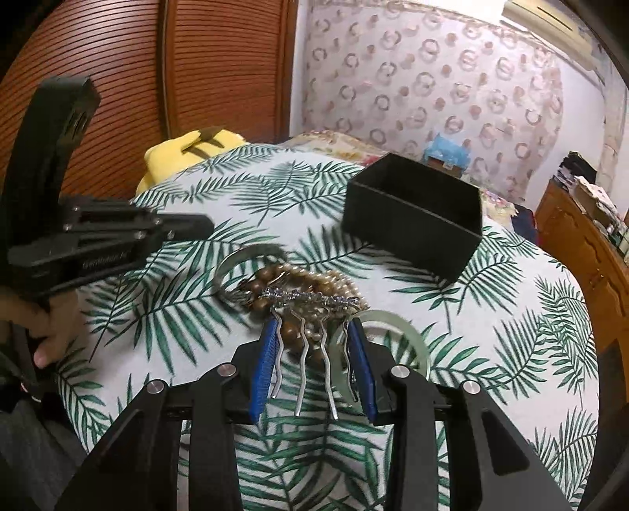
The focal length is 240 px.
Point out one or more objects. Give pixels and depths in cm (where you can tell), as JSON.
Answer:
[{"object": "silver hair comb", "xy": [306, 314], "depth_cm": 15.1}, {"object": "silver bangle", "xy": [240, 256]}, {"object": "ribbed wooden wardrobe", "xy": [196, 79], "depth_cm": 64.5}, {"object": "pale green jade bangle", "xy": [394, 323]}]

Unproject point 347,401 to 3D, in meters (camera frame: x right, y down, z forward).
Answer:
(0.020, 0.078, 0.123)

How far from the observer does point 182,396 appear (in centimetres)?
6.3

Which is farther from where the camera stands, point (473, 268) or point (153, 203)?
point (153, 203)

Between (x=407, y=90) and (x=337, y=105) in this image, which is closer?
(x=407, y=90)

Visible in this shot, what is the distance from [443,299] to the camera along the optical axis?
0.19m

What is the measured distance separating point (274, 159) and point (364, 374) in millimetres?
380

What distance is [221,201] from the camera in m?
0.28

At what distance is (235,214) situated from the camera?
0.26m

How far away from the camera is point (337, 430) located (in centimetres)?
11.5

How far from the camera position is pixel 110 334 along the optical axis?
0.14m

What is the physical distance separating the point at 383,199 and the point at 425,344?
0.12 metres

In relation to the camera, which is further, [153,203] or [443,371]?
[153,203]

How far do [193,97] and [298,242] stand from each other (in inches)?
35.40

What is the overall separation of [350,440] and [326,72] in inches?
93.70

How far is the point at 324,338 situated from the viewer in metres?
0.13

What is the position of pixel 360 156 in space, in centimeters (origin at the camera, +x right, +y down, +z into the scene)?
(25.2, -58.6, 119.2)

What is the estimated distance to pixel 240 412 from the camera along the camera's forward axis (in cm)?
6.1
